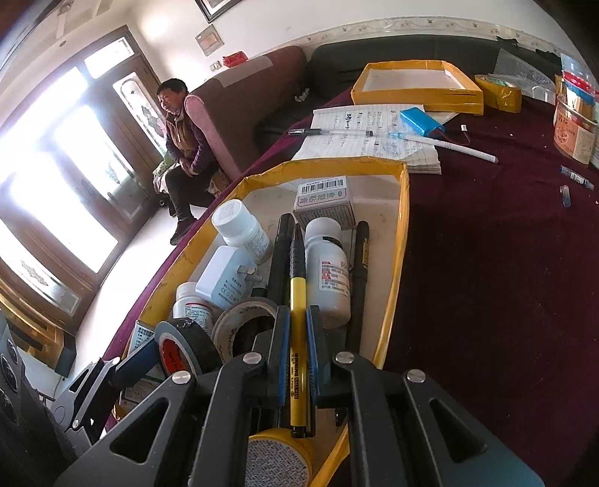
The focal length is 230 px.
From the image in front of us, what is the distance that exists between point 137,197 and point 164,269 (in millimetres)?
2869

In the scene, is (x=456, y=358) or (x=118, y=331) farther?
(x=118, y=331)

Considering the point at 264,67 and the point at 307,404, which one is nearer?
the point at 307,404

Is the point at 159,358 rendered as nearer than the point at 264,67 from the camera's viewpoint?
Yes

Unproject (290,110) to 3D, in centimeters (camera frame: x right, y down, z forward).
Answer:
(-4.9, -83.8, 118.1)

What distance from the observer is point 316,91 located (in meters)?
1.29

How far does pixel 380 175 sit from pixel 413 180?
54mm

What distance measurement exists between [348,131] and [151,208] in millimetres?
2943

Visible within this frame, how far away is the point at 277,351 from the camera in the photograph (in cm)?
8.3

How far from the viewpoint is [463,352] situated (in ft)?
0.35

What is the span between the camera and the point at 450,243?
153 millimetres

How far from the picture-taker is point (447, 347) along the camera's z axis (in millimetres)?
112

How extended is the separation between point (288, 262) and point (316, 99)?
1.42m

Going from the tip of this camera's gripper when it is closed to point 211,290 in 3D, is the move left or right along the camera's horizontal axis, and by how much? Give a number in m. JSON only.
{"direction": "left", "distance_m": 0.064}

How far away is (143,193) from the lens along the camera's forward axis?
2379 millimetres

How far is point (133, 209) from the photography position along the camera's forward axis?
2317mm

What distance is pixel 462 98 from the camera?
0.743ft

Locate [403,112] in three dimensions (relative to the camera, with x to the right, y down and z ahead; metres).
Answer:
(0.148, -0.196, 0.257)

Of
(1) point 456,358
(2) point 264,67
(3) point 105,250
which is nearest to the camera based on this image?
(1) point 456,358

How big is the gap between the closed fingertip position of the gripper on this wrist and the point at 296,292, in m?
0.02

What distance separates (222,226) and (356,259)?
10.5cm

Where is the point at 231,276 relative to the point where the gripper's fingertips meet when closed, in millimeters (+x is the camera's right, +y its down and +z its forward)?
(-52, -17, 41)

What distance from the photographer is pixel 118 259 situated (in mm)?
2200

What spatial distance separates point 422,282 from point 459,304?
0.03 meters

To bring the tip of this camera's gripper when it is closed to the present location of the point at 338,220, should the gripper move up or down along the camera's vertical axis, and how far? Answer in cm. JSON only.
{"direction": "up", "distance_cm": 6.2}

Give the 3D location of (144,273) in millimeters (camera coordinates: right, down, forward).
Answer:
(-1383, 195, 1726)

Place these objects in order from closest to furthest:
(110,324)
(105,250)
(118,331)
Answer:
(118,331)
(110,324)
(105,250)
